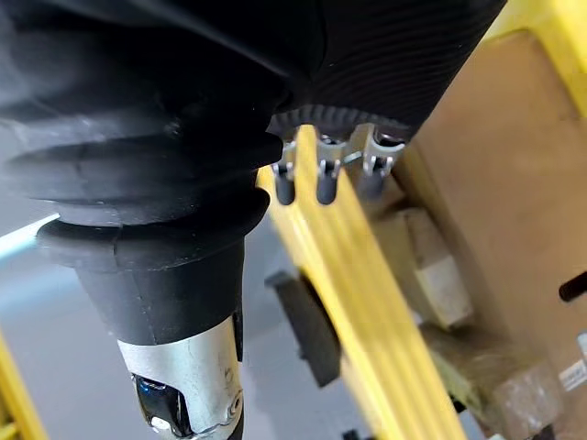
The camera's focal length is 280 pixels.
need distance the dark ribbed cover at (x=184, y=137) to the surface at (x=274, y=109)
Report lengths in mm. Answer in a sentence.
Going straight from the dark ribbed cover at (x=184, y=137) to the surface at (x=274, y=109) covers 25 millimetres.
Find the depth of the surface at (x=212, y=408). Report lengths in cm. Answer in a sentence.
The camera is separated from the surface at (x=212, y=408) by 9.1 centimetres.
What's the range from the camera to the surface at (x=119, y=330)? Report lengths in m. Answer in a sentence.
Seen from the camera, the surface at (x=119, y=330) lies at a depth of 0.077 metres.
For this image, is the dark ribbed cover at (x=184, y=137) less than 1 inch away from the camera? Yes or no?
no
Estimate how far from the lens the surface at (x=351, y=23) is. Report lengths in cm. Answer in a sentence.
In this image, the depth of the surface at (x=351, y=23) is roughly 6.1 centimetres.
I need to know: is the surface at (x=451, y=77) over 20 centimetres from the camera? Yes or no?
no
